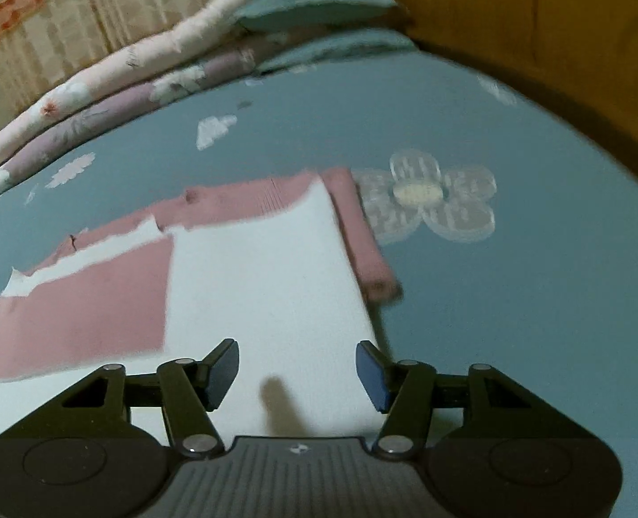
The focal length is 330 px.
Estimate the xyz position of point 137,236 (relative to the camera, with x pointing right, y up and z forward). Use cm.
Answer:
(-17.6, 2.3, 28.8)

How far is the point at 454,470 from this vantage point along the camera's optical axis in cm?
4.6

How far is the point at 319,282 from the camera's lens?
0.718 feet

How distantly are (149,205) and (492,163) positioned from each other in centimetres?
41.8

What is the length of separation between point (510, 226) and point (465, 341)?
12.7 centimetres

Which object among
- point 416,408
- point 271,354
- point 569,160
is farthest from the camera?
point 569,160

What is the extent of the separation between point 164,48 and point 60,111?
0.387 m

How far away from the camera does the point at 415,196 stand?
0.309 m

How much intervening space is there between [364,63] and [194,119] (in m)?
0.414

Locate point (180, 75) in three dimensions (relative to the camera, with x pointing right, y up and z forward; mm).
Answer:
(-367, 507, 748)

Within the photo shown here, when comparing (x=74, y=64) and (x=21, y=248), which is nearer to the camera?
(x=21, y=248)

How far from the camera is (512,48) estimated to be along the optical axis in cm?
44.0

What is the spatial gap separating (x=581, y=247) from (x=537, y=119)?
27.7 cm

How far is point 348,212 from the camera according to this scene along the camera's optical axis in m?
0.276

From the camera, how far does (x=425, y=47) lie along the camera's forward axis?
0.714 metres

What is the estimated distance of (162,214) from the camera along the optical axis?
0.338m

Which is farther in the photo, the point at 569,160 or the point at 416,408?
the point at 569,160

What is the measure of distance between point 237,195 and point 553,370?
0.314m

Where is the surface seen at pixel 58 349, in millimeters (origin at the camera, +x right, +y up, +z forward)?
(-227, -77, 216)

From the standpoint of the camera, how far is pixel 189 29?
0.670 metres

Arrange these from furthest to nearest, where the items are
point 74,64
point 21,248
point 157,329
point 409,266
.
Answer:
point 74,64 > point 21,248 > point 409,266 > point 157,329

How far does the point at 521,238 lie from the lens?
0.246 m

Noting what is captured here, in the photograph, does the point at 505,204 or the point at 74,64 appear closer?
the point at 505,204
